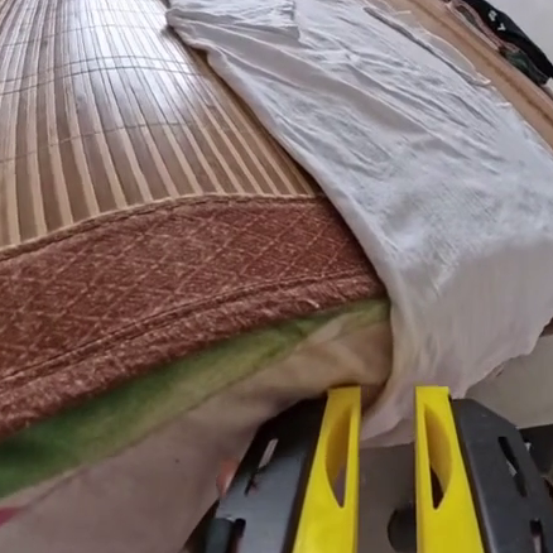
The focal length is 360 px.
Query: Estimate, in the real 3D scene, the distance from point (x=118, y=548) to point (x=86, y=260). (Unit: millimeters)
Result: 134 mm
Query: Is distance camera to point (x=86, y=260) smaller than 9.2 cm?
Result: No
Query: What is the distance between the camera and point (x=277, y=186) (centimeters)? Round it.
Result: 24 cm
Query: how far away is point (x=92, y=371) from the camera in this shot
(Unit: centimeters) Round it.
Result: 13 cm
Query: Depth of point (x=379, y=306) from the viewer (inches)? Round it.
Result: 8 in
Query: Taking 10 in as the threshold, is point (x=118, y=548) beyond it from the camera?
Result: No
